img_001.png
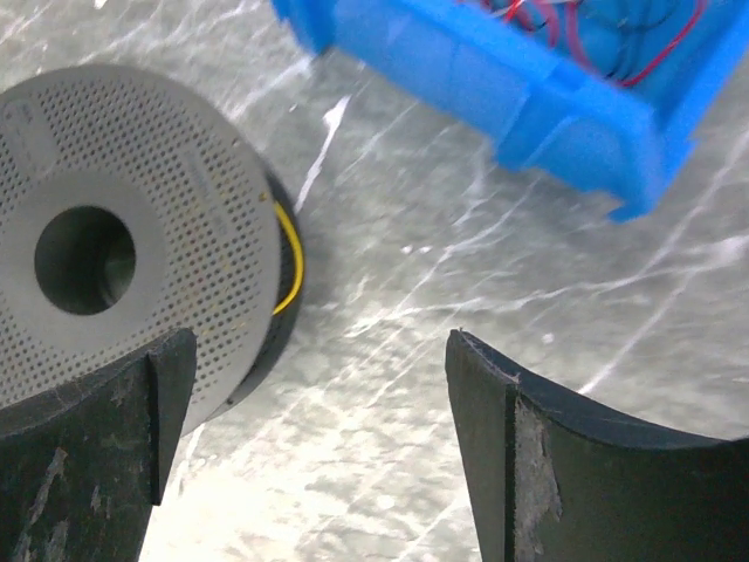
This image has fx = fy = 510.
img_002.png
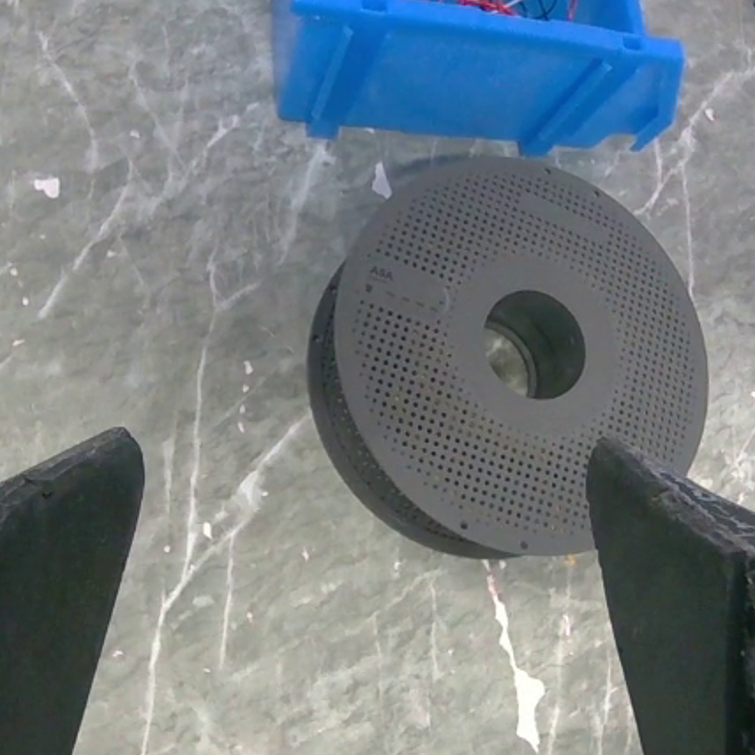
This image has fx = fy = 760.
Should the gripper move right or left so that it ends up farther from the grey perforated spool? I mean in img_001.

Right

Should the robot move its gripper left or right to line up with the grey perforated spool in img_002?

Right

